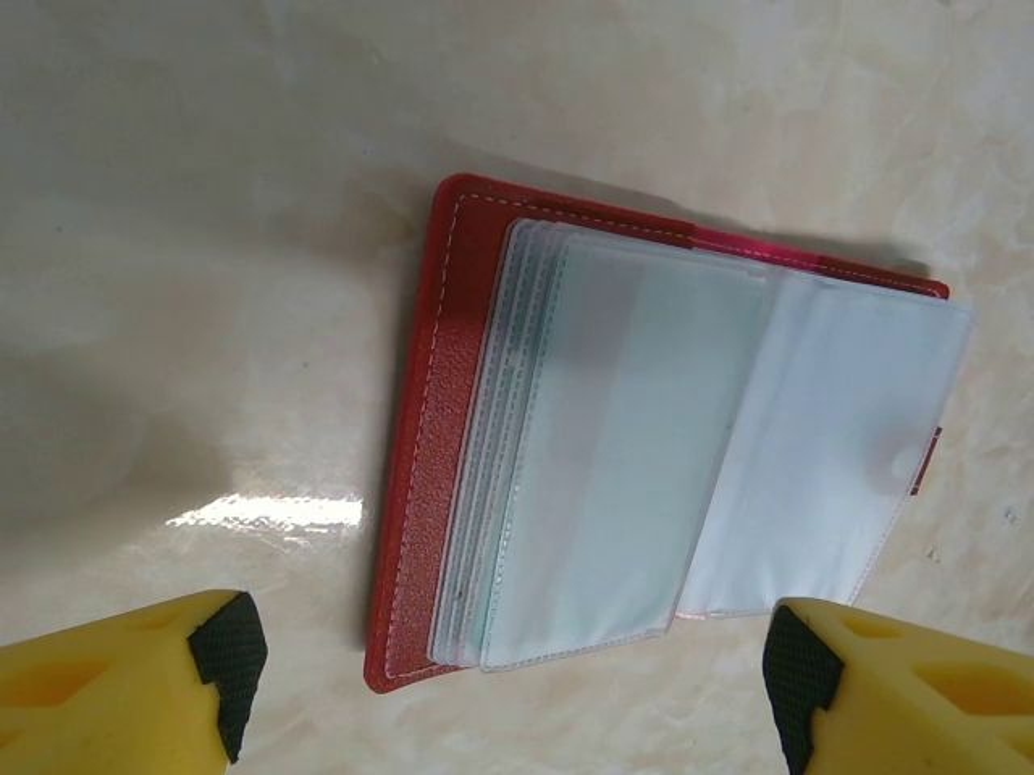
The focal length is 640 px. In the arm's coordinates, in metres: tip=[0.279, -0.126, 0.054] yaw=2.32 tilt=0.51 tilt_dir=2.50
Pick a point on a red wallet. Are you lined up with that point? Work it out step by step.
Red wallet: at (412, 485)
Going straight down, the gripper lands at: (423, 513)
Error right in the picture ~ -0.002 m
Error up in the picture ~ 0.006 m
Picture right, in the arm's axes = (cos(yaw), sin(yaw)) = (cos(2.32), sin(2.32)) = (-0.681, 0.732)
Picture up, in the arm's axes = (-sin(yaw), cos(yaw)) = (-0.732, -0.681)
Move = error right * picture right + error up * picture up = -0.002 * (-0.681, 0.732) + 0.006 * (-0.732, -0.681) = (-0.003, -0.006) m
Goal = tip + move = (0.279, -0.126) + (-0.003, -0.006) = (0.276, -0.132) m
Length of the move = sqrt((-0.003)**2 + (-0.006)**2) = 0.007 m
Lined up (within 0.02 m)? 0.007 < 0.02, so yes
